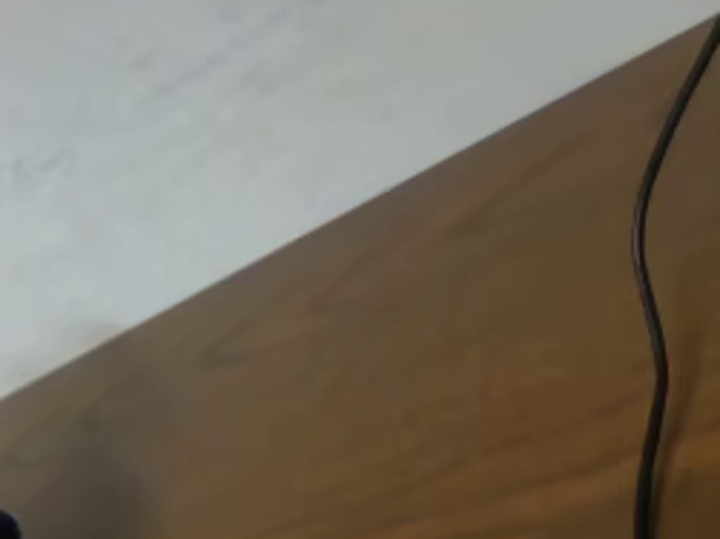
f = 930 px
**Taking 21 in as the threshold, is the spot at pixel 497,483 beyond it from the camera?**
No.

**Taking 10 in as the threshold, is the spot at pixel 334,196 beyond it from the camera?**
Yes.

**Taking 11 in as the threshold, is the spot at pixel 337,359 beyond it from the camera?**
Yes.

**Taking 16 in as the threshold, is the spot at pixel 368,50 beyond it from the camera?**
Yes.

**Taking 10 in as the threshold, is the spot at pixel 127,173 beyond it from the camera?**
Yes.

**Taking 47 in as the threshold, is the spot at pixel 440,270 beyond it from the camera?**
No.

